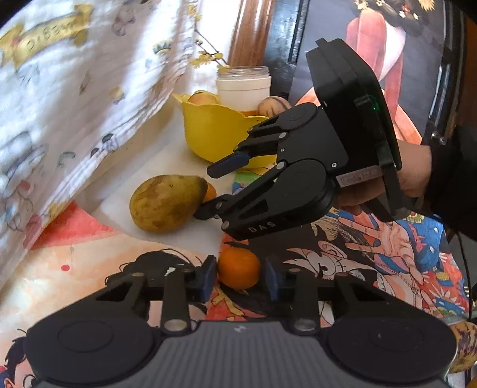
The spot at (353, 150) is 5 inches above the table.
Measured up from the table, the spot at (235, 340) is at 3 inches.
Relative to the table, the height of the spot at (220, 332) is 3 inches.
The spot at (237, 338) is 3 inches above the table.
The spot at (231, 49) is 8 inches above the table.
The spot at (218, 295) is 0 inches above the table.
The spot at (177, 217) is 1 inch above the table.
